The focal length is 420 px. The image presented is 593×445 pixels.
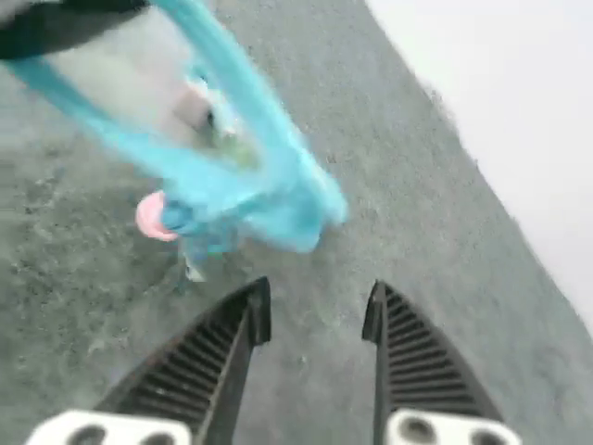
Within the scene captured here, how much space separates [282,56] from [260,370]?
0.262 metres

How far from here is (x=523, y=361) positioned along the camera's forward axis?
395 millimetres

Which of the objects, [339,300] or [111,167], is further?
[339,300]

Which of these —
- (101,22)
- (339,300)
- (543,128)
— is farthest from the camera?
(543,128)

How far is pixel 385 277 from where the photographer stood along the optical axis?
0.348m

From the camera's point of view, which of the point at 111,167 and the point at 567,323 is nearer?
the point at 111,167

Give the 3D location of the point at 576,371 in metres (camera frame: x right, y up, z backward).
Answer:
(0.275, -0.150, -0.424)

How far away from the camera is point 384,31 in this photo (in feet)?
1.490

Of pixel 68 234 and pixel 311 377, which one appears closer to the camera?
pixel 68 234

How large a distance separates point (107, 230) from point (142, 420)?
0.198 meters

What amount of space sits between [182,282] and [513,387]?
0.310 m

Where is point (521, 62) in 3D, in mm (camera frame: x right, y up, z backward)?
(201, 149, -391)

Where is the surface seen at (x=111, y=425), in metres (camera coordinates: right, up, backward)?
(-0.033, -0.034, -0.071)

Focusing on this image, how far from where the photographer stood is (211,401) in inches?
3.33

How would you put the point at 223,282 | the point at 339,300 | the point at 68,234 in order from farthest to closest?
the point at 339,300 → the point at 223,282 → the point at 68,234

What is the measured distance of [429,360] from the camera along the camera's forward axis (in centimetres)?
9.1

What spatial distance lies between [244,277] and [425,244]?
18.5cm

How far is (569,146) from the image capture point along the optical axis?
1.299ft

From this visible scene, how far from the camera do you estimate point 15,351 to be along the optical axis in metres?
0.206

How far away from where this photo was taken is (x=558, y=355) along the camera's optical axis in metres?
0.419

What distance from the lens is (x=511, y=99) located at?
1.351 ft

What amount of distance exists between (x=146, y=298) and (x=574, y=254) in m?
0.418

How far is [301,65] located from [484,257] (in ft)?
0.839
